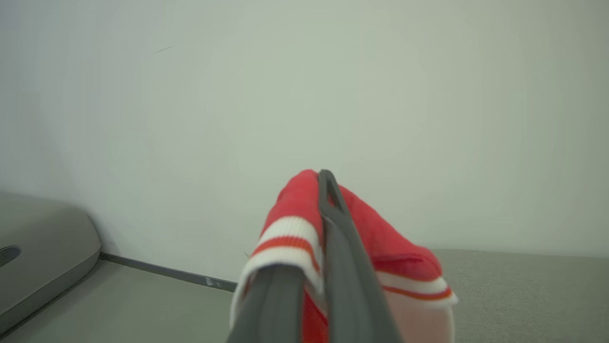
### Is it the spot at pixel [551, 186] or the spot at pixel [252, 126] that's closer to the camera?
spot at pixel [551, 186]

### Is it the case that the spot at pixel [64, 158] lies farther from the camera than the spot at pixel [249, 177]? Return a boolean.
True

### For this photo, is the spot at pixel [66, 76] or the spot at pixel [405, 58] closer to the camera?
spot at pixel [405, 58]

### Give the depth of the spot at pixel [150, 37] relative to the camera. [meters] Number only.
0.575

### What is the Euclidean distance between the spot at pixel [64, 158] and the spot at pixel [551, 186]? [meters] Number only.
1.376

### If you measured straight from the spot at pixel [249, 177] to the spot at pixel [150, 37] with a ruler, what would you get? [meters] Number only.
0.432

